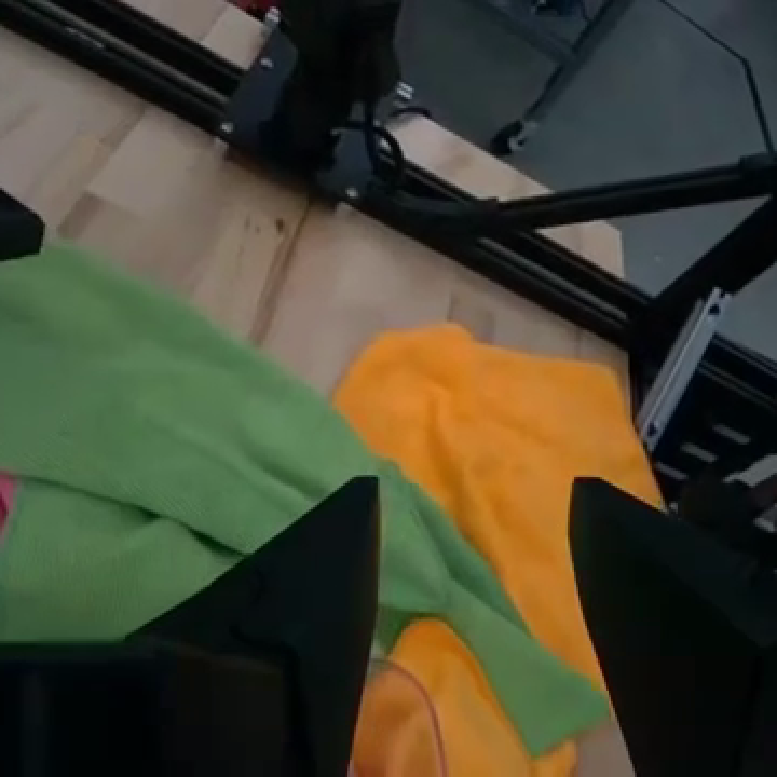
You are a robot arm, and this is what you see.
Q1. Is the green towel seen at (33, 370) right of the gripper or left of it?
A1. left

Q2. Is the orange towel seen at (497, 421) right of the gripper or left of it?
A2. right

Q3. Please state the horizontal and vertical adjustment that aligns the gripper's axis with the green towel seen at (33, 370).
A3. left by 22.1cm and down by 6.0cm

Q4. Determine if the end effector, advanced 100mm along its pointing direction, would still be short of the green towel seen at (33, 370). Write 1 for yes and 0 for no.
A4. 1

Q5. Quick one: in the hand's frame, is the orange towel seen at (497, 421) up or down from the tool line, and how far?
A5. down by 14.6cm

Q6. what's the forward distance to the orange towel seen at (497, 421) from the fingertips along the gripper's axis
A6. 40.0cm

